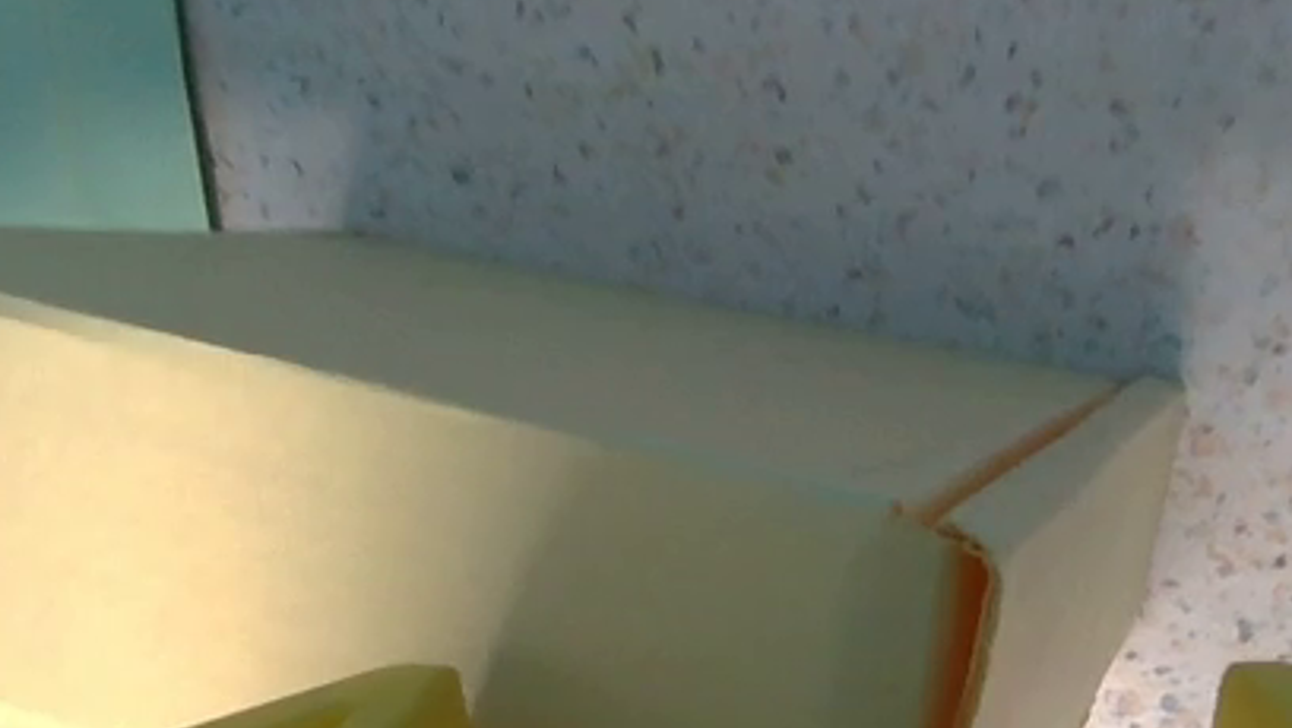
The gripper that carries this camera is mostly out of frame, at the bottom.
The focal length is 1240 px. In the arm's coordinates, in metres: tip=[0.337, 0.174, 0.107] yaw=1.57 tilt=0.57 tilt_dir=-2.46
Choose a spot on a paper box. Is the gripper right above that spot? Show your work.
Paper box: pixel (777, 593)
Spot straight below the gripper: (840, 726)
Error right in the picture ~ -0.001 m
Error up in the picture ~ 0.012 m
Picture right, in the arm's axes = (cos(yaw), sin(yaw)) = (cos(1.57), sin(1.57)) = (0.001, 1.000)
Picture up, in the arm's axes = (-sin(yaw), cos(yaw)) = (-1.000, 0.001)
Move = error right * picture right + error up * picture up = -0.001 * (0.001, 1.000) + 0.012 * (-1.000, 0.001) = (-0.012, -0.001) m
Target = tip + move = (0.337, 0.174) + (-0.012, -0.001) = (0.325, 0.173) m
Distance to move = sqrt((-0.012)**2 + (-0.001)**2) = 0.012 m
Lined up (within 0.02 m)? 0.012 < 0.02, so yes
